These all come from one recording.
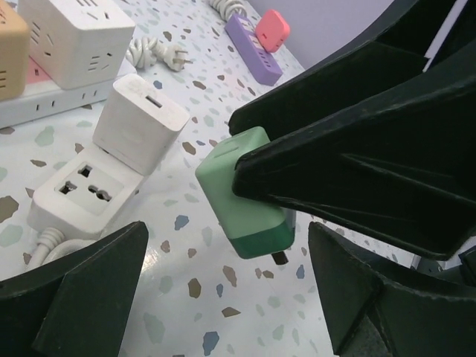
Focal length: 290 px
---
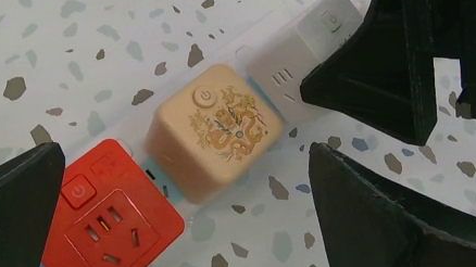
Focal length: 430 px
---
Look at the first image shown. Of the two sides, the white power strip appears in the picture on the left.
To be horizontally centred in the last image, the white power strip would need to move left.
